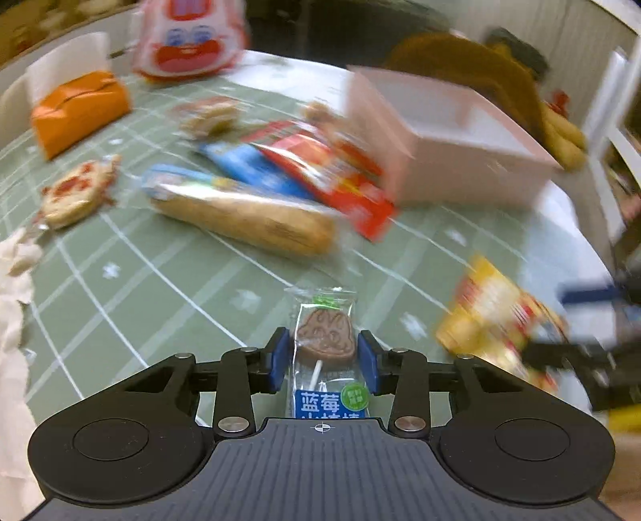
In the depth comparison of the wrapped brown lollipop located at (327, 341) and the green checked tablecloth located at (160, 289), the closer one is the wrapped brown lollipop.
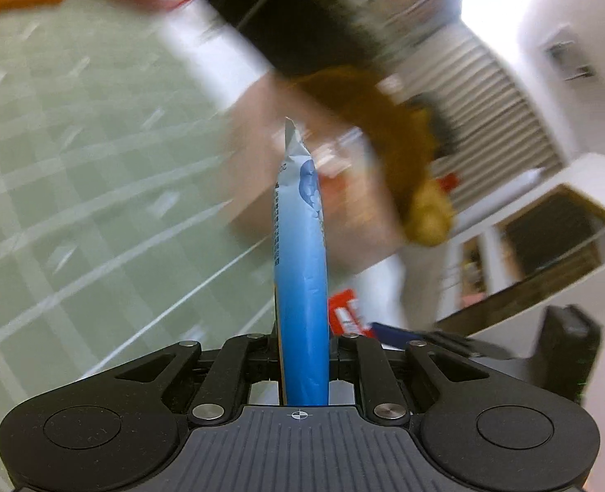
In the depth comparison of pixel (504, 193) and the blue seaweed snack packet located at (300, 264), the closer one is the blue seaweed snack packet located at (300, 264).
